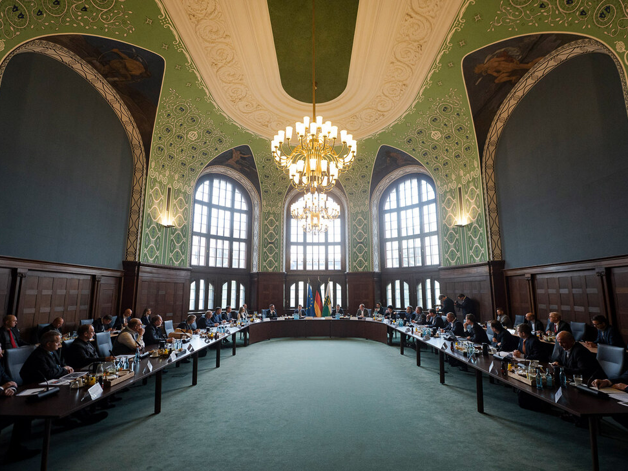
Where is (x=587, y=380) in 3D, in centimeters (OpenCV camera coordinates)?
(329, 174, 384)

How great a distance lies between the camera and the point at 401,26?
24.5 feet

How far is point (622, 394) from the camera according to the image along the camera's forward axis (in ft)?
10.6

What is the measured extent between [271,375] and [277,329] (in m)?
5.66

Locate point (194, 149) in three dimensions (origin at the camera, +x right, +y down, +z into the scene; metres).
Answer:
(-4.34, -3.12, 11.66)

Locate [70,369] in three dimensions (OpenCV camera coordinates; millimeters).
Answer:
(-3258, 1786, 4306)

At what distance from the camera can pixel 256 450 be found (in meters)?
3.60

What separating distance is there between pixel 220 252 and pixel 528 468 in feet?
43.2

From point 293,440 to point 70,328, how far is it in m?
6.91

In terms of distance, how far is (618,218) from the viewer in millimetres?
6320

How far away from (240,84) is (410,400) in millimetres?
9275

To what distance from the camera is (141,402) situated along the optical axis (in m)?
5.21

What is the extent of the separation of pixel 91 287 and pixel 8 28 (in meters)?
5.92

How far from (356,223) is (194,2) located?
413 inches

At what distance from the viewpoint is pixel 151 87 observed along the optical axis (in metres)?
8.98

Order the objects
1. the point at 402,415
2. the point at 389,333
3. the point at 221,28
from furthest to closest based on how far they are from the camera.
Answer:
the point at 389,333 > the point at 221,28 > the point at 402,415

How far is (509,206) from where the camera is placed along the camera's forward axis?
9.63 metres

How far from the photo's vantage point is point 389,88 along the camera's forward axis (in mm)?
9808

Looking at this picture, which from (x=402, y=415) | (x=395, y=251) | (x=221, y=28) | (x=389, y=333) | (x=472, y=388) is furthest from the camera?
(x=395, y=251)

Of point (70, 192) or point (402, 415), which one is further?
point (70, 192)

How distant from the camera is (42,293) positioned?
7165mm

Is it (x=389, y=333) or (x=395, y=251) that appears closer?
(x=389, y=333)

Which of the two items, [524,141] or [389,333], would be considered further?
[389,333]
